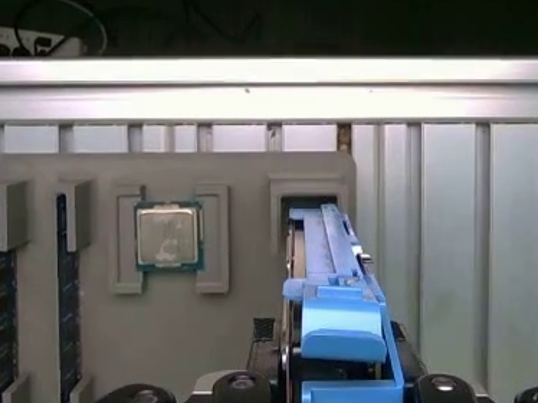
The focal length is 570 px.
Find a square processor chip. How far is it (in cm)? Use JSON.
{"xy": [167, 235], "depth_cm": 30.6}
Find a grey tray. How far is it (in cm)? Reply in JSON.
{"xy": [166, 361], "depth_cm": 31.8}
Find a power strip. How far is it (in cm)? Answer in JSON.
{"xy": [29, 38], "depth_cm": 113.3}
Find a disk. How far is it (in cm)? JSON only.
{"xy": [337, 340], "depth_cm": 12.1}
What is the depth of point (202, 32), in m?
1.161
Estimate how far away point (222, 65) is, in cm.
32.5
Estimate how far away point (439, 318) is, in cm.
33.0
